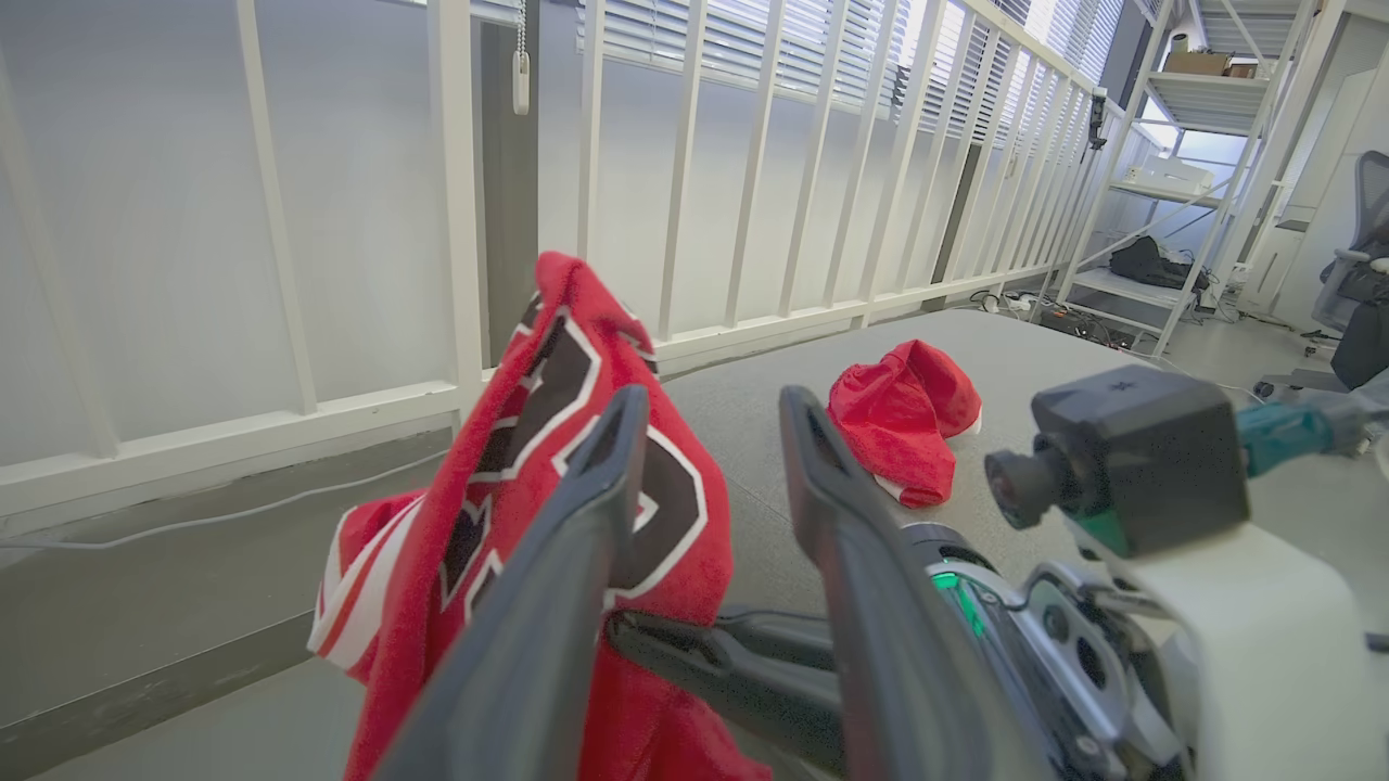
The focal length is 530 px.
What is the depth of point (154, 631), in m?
0.553
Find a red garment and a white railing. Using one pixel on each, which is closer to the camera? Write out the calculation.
Red garment: pixel (904, 399), depth ≈ 52.8 cm
White railing: pixel (1029, 188), depth ≈ 236.5 cm
Comparison: 52.8 < 236.5
Answer: red garment
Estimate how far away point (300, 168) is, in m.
0.753
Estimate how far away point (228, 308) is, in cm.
75.6
